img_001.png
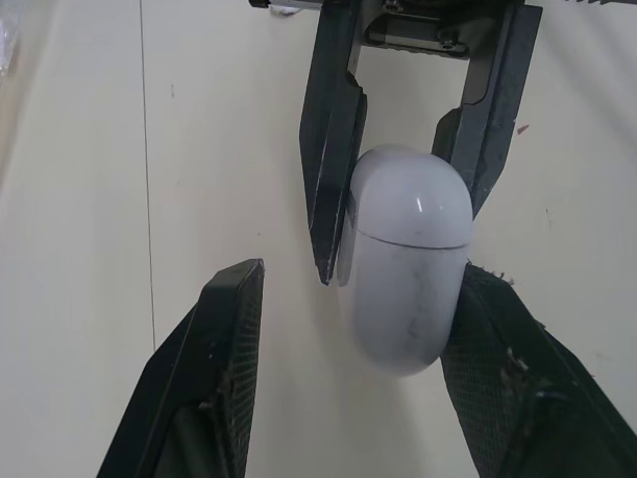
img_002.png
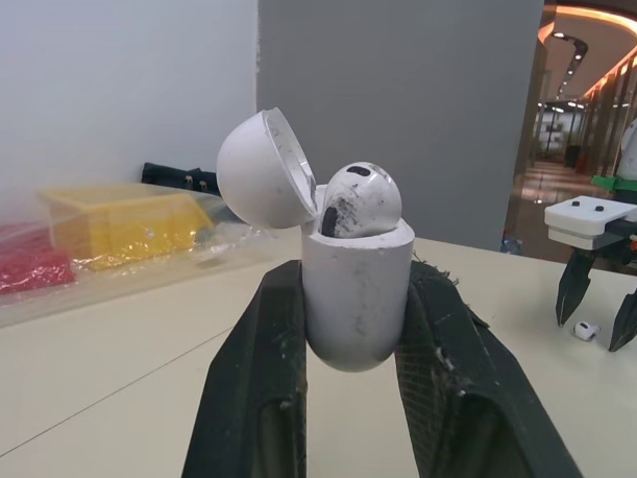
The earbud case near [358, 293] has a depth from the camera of 7.1 cm.
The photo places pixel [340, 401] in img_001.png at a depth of 18.1 cm.
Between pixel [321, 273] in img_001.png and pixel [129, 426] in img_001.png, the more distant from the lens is pixel [321, 273] in img_001.png.
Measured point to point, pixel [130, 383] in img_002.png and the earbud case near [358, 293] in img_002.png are 26.3 cm apart.
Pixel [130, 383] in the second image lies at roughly 27.8 cm from the camera.
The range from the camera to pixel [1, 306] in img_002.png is 35.9 cm.
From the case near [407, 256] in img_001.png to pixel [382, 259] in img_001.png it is 0.4 cm.
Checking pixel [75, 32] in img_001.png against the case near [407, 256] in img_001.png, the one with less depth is the case near [407, 256] in img_001.png.
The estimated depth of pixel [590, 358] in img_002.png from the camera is 32.5 cm.
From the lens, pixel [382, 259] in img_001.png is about 7.4 cm away.
